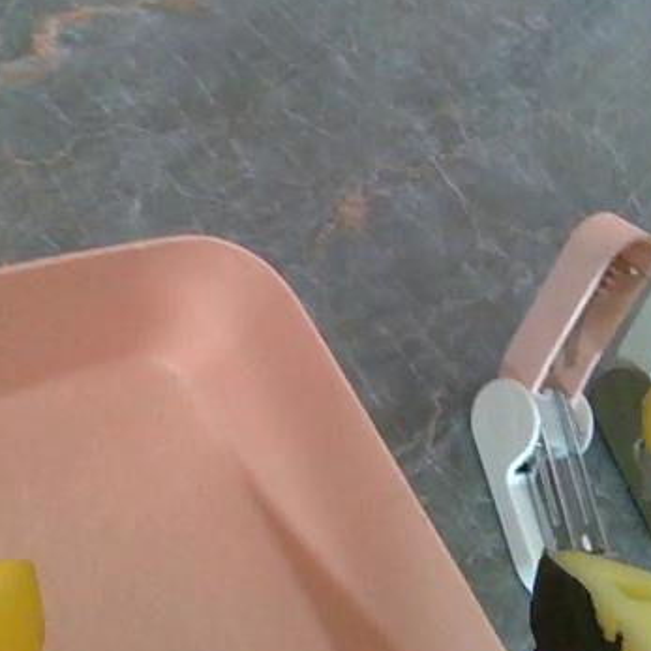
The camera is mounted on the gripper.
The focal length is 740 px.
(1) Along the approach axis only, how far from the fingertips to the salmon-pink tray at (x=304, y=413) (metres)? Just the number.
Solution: 0.072
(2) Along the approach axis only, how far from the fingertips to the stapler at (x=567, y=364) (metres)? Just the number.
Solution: 0.133
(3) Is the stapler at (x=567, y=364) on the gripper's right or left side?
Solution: right
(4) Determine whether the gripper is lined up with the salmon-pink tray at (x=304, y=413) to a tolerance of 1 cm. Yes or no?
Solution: no
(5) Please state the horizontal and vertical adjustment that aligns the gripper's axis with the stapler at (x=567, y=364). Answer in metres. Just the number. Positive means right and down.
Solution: (0.087, 0.040)
